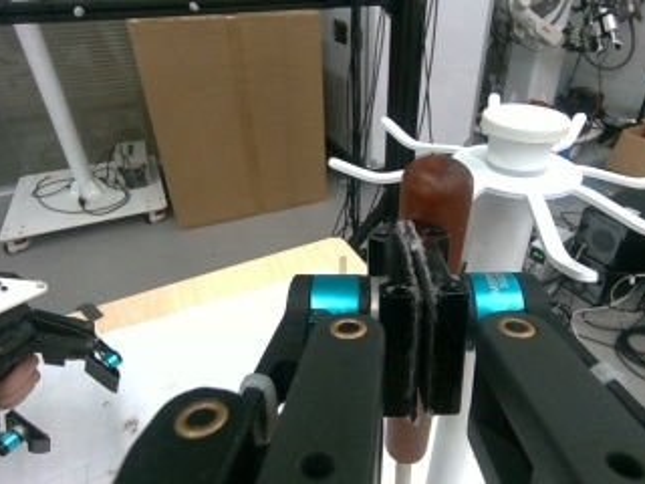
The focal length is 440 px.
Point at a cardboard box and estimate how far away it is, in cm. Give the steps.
Location: (228, 65)
Edge pixels: (151, 124), (321, 114)
Size in the image = √((321 − 151)² + (124 − 114)²) = 170 px
Actual size ≈ 71.7 cm
Depth = focal length × actual size ÷ size in the image = 440 × 71.7 ÷ 170 = 185.6 cm
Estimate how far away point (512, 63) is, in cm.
282.9
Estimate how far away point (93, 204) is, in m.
2.014
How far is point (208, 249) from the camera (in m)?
1.884
